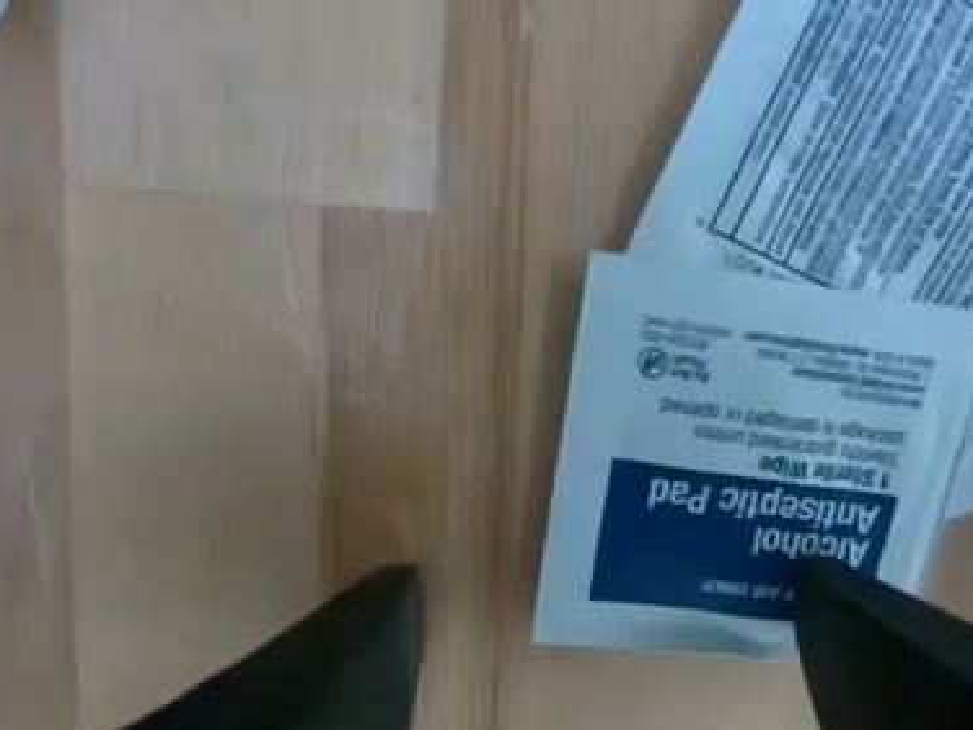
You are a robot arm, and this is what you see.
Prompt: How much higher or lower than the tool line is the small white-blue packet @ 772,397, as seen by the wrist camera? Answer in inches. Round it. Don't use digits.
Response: one inch up

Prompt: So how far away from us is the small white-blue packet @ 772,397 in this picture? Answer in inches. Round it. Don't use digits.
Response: four inches

